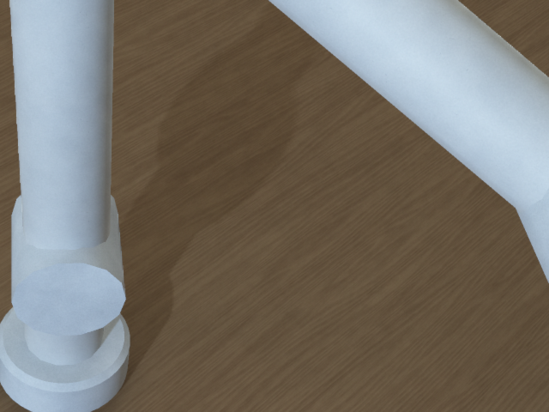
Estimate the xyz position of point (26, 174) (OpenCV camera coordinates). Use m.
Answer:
(-0.137, -0.017, 0.617)

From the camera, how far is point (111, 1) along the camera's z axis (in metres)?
0.551

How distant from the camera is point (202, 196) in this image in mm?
902

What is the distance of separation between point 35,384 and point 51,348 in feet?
0.080

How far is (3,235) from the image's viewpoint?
0.839 m

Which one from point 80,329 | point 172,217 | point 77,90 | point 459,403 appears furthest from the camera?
point 172,217

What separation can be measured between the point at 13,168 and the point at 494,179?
1.699ft

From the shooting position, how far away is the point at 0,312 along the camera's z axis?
78.7cm

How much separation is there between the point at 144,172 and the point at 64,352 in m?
0.235

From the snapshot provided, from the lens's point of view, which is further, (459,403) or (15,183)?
(15,183)

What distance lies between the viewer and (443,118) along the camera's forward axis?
1.514 feet

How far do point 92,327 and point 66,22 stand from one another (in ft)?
0.714

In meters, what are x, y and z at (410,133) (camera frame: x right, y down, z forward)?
(0.122, -0.065, 1.002)

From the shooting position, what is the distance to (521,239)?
0.925m

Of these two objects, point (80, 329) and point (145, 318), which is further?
point (145, 318)

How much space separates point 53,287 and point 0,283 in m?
0.170

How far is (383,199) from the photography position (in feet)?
3.063

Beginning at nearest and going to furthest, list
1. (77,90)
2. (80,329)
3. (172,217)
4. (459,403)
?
(77,90) < (80,329) < (459,403) < (172,217)

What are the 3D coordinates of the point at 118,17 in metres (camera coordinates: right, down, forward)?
(-0.147, -0.178, 1.060)

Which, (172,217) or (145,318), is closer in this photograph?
(145,318)

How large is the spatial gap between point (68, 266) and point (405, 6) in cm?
27.9

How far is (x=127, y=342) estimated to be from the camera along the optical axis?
2.441 feet

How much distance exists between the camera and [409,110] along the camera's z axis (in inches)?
18.47
